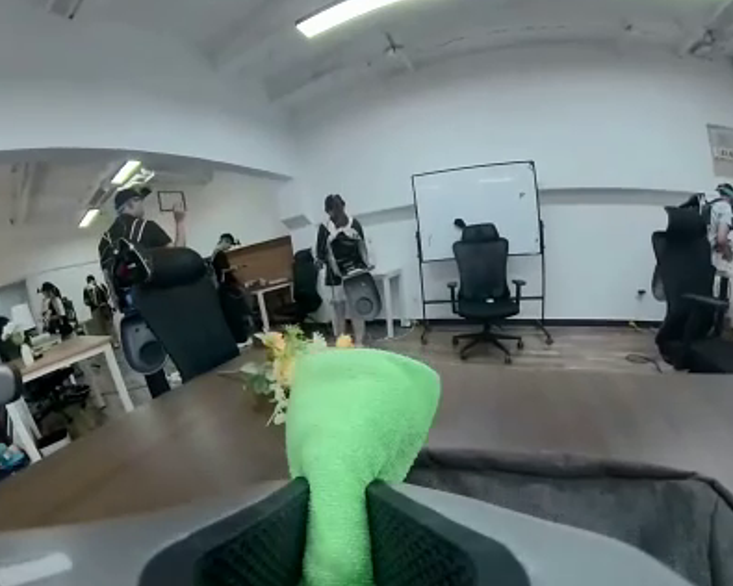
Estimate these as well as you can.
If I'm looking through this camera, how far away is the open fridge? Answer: I don't see the open fridge anywhere in the frame.
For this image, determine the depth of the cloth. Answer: roughly 0.08 meters
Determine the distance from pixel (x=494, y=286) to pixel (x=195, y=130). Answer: roughly 3.06 meters
